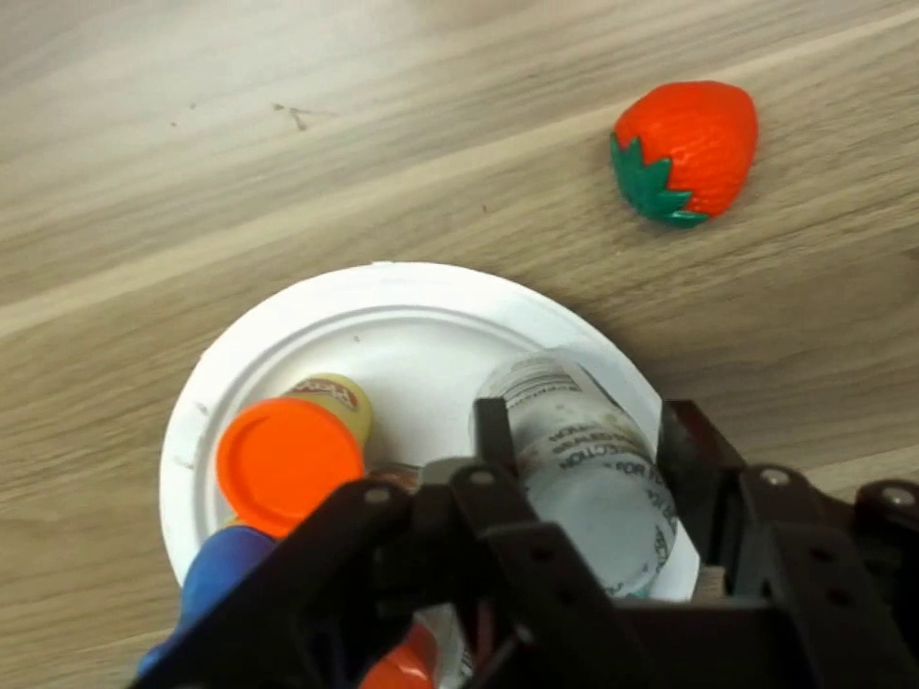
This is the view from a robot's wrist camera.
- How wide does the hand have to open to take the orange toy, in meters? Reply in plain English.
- The orange toy is roughly 0.044 m across.
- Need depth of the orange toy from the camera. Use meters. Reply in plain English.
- Looking through the camera, the orange toy is about 0.212 m away.
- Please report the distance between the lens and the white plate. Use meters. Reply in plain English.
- The camera sees the white plate at a depth of 0.254 m.
